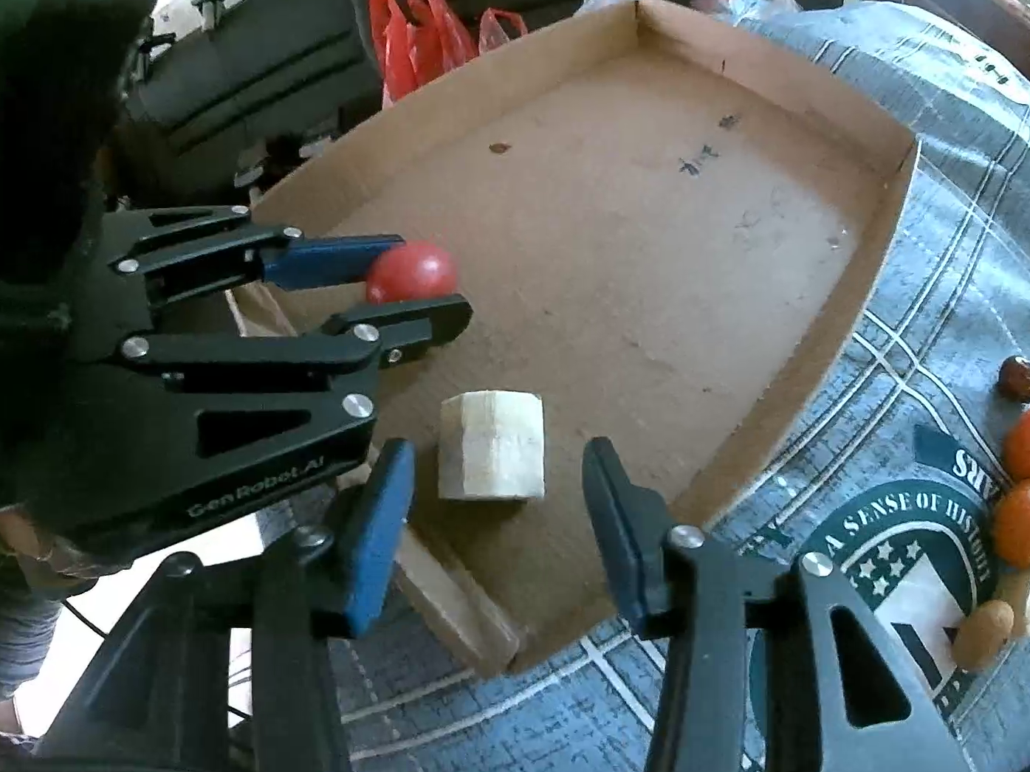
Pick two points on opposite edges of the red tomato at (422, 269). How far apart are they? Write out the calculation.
True size ≈ 3.1 cm
Opposite edges: (367, 276), (455, 266)
Apparent size = √((455 - 367)² + (276 - 266)²) = 89 px
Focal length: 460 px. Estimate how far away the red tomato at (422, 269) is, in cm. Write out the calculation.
Distance = focal length · true size / apparent size = 460 · 3.1 / 89 = 16.0 cm
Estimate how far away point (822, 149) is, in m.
0.187
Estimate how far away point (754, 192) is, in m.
0.180
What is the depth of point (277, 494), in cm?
8.5
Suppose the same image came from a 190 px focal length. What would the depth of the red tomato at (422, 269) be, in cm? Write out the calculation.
Distance = focal length · true size / apparent size = 190 · 3.1 / 89 = 6.6 cm
